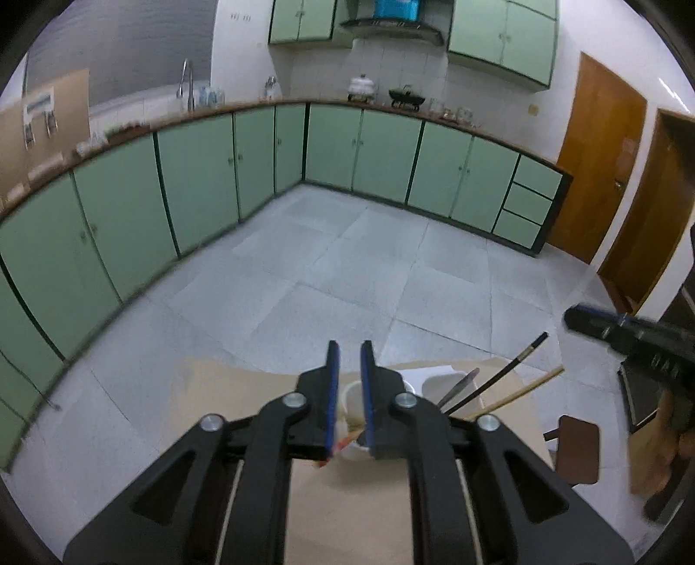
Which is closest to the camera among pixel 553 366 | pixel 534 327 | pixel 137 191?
pixel 137 191

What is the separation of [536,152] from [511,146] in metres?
0.666

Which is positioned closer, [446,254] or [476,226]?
[446,254]

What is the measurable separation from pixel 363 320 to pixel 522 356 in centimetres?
95.9

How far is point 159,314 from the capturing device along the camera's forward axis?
1.022 meters

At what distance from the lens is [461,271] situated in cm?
154.9

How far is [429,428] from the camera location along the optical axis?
0.064 m

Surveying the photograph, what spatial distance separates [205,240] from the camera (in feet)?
4.667

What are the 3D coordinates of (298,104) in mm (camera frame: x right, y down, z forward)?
(-390, -1401, 1698)

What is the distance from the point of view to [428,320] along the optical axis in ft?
3.991

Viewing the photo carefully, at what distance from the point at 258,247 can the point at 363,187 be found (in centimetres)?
107.4

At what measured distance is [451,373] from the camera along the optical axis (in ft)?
0.914

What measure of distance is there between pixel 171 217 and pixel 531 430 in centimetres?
157.2

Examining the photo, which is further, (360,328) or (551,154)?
(551,154)

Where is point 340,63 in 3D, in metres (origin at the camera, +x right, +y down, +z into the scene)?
(-0.078, -2.102, 1.884)

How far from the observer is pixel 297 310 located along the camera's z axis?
1.171 metres

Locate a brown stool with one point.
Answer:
[576,448]

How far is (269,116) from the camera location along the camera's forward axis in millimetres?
1476
